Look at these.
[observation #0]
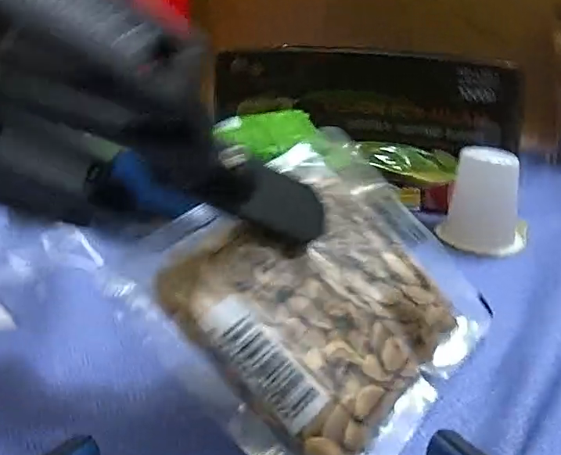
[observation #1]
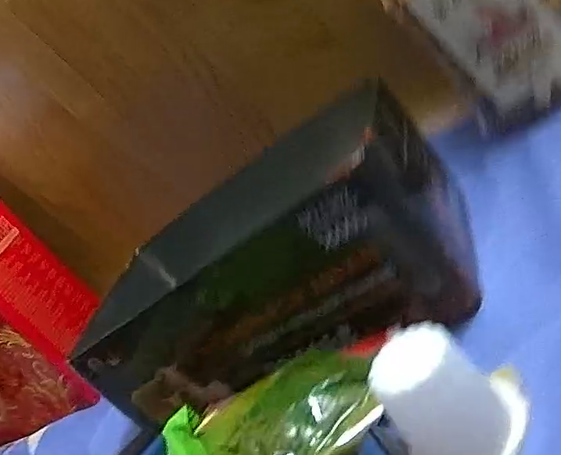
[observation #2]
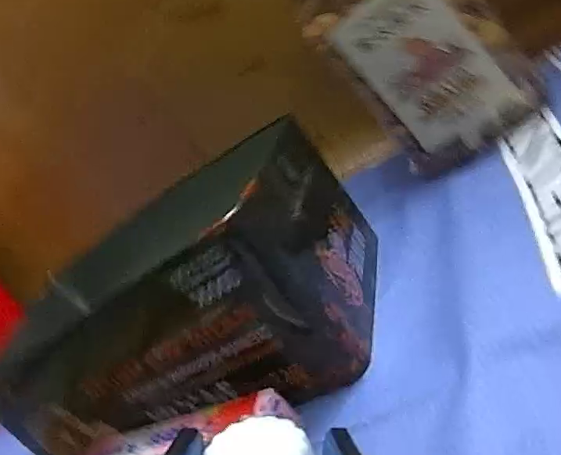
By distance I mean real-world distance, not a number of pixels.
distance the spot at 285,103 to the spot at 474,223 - 22.8cm
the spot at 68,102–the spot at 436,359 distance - 38.2cm
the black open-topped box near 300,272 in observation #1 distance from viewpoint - 23.8cm
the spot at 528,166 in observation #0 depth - 42.7cm
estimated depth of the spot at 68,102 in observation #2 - 45.5cm
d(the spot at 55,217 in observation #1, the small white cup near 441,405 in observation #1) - 46.8cm
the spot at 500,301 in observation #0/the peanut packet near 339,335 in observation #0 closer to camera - The peanut packet near 339,335 in observation #0
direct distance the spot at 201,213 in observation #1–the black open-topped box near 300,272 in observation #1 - 15.3cm
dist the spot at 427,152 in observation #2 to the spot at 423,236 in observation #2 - 7.8cm
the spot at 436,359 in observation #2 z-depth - 18.8cm
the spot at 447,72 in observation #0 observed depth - 32.5cm
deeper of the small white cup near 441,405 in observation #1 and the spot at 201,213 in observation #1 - The spot at 201,213 in observation #1
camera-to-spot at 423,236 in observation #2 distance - 27.1cm
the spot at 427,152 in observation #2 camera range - 32.9cm
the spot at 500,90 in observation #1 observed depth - 32.1cm
